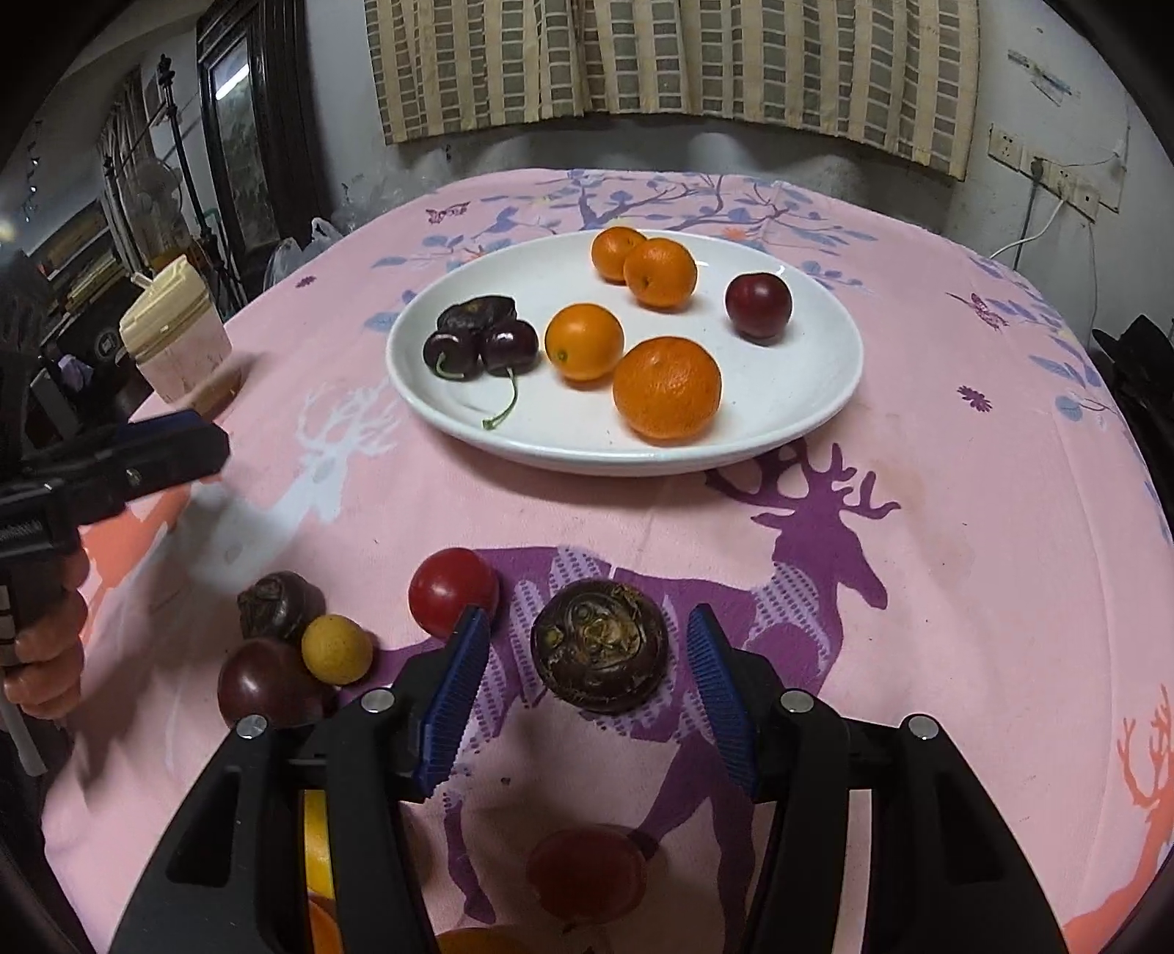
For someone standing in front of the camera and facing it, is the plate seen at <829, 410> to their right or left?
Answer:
left
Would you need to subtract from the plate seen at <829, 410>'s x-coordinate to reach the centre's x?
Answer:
yes
